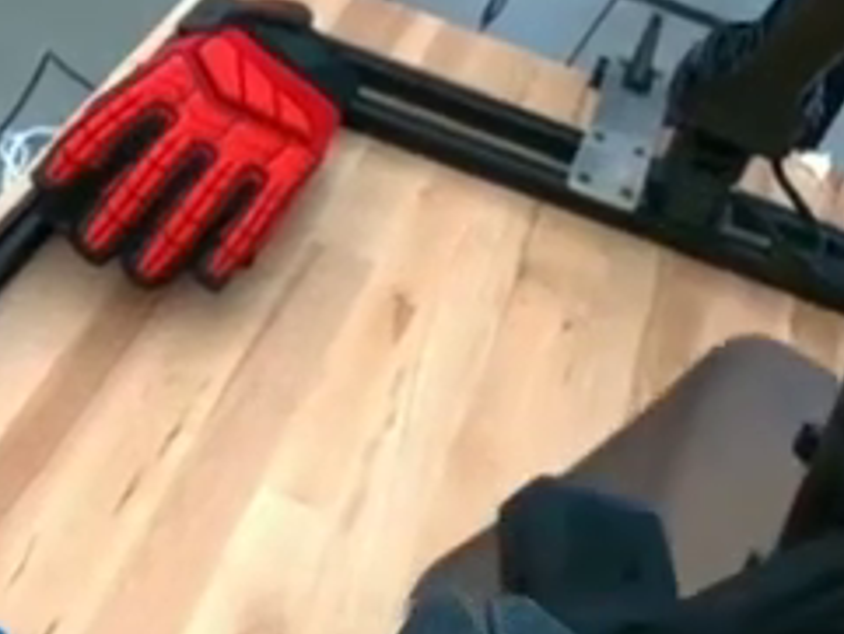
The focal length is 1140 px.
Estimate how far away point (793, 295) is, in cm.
80.3
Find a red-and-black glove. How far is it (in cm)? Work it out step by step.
Pixel: (166, 180)
Endpoints: (140, 67), (273, 225)
Apparent size = sqrt((273 - 140)^2 + (225 - 67)^2) = 207 px
Real size ≈ 12.4 cm
Distance = focal length * real size / apparent size = 1140 * 12.4 / 207 = 68.3 cm
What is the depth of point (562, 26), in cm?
255.1
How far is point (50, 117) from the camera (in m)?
2.025
